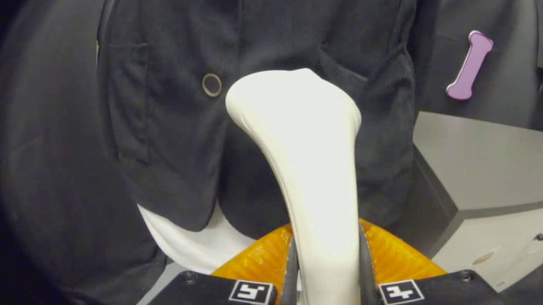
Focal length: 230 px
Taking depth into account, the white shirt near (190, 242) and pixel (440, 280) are 11.9 inches apart.
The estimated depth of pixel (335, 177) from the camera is 4.8 inches.
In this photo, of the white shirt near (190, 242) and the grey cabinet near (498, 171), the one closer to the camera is the grey cabinet.
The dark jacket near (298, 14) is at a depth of 6.7 inches.
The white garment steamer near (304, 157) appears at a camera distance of 5.0 inches.
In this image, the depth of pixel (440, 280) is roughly 2.2 inches.
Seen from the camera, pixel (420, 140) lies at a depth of 10.3 inches.
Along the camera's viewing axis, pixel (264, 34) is 7.2 inches out.
